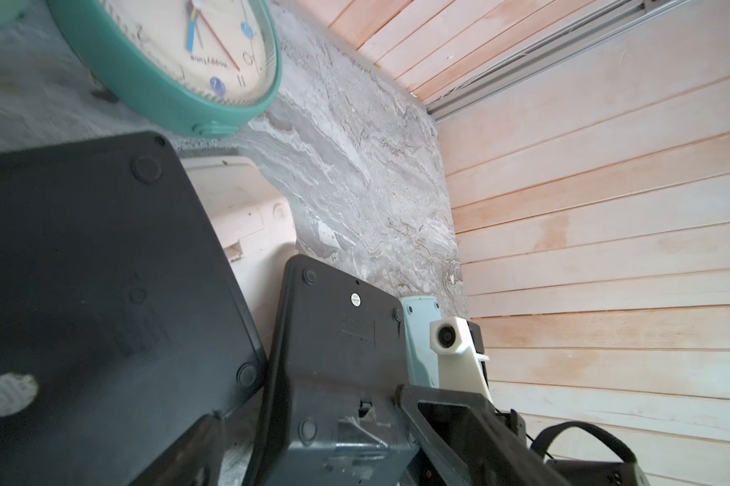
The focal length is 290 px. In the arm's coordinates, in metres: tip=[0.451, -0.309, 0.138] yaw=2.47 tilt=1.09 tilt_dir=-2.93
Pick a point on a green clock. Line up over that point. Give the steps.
Green clock: at (186, 57)
Going straight down, the gripper lands at: (232, 401)
Gap right in the image ≈ -0.045 m
Gap up in the image ≈ 0.164 m
Image right, in the arm's axes = (cos(yaw), sin(yaw)) = (cos(2.47), sin(2.47)) = (-0.783, 0.622)
Image up, in the arm's axes = (-sin(yaw), cos(yaw)) = (-0.622, -0.783)
Move = gap right × image right + gap up × image up = -0.045 × (-0.783, 0.622) + 0.164 × (-0.622, -0.783) = (-0.067, -0.156) m
Goal = tip + move = (0.451, -0.309) + (-0.067, -0.156) = (0.384, -0.465) m
Distance to move = √((-0.067)² + (-0.156)²) = 0.170 m
Lined up before moving (within 0.02 m)? 0.170 ≥ 0.02, so no
